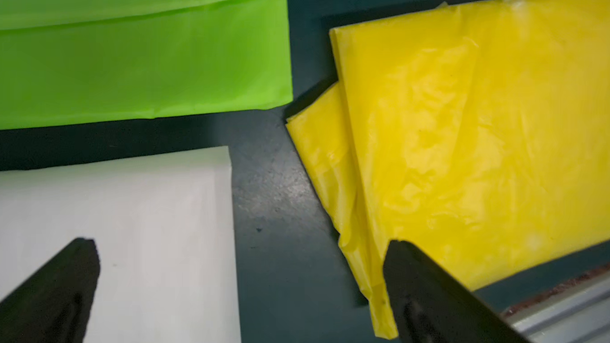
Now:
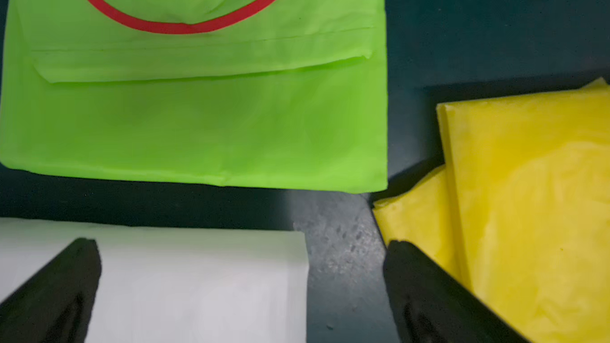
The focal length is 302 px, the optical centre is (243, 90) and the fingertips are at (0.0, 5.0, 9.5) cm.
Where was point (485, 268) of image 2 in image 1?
[369, 155]
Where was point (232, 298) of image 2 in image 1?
[167, 207]
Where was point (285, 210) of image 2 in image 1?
[211, 133]
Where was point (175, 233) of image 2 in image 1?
[109, 164]
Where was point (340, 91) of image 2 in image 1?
[249, 23]
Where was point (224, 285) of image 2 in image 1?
[158, 197]
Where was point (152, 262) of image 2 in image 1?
[89, 190]
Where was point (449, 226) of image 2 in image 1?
[343, 128]
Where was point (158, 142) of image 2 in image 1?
[83, 84]
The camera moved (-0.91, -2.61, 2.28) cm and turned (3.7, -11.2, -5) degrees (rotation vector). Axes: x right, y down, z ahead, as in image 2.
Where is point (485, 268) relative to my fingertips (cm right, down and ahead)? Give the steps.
Match in image 1: (369, 155)
Lens distortion: small, but non-square pixels can throw off triangulation
Depth by eye ≈ 15.9 cm
Right of the camera ≈ 12.8 cm
Down from the camera ≈ 8.8 cm
From the fingertips = (right, down, depth) - fingertips = (12.8, 8.8, 15.9) - (0.0, 5.0, 9.5) = (12.8, 3.8, 6.4) cm
Is that point where the fingertips would close? no
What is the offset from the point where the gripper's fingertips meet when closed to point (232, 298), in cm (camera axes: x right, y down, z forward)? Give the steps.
Match in image 1: (167, 207)
Lens distortion: small
Corrected for the turn = (167, 207) rotated by (-3.7, 11.2, 5) degrees = (216, 221)
Parallax in y = 221 - 298 = -77 px
Pixels from centre = 221 - 90 = 131 px
Depth = (focal length * move down - pixels from centre * move ahead) / parallax = (302 * (-2.61) - 131 * 2.28) / (-77) = (-788.22 - 298.68) / (-77) = -1086.9 / (-77) = 14.1 cm
Right of the camera ≈ -0.5 cm
Down from the camera ≈ 9.1 cm
From the fingertips = (right, down, depth) - fingertips = (-0.5, 9.1, 14.1) - (0.0, 5.0, 9.5) = (-0.5, 4.1, 4.6) cm
Is that point where the fingertips would close? no
